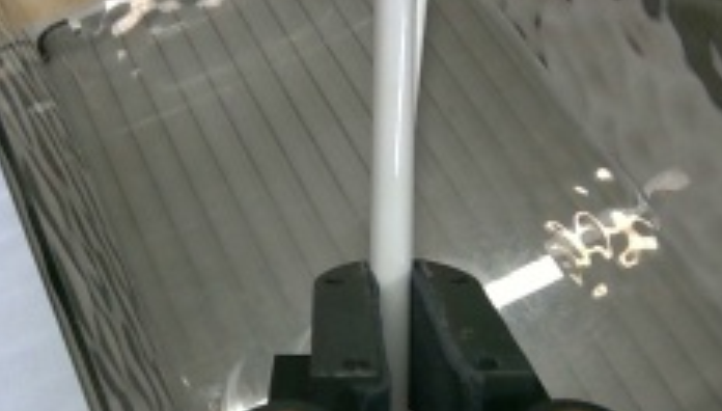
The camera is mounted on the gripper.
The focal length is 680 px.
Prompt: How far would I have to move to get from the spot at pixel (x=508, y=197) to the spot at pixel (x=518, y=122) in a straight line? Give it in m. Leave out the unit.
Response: 0.027

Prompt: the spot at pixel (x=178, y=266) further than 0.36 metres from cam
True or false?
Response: false

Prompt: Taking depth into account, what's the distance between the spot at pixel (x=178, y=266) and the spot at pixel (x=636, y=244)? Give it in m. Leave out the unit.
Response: 0.135

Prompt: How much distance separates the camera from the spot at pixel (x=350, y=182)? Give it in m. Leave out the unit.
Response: 0.212

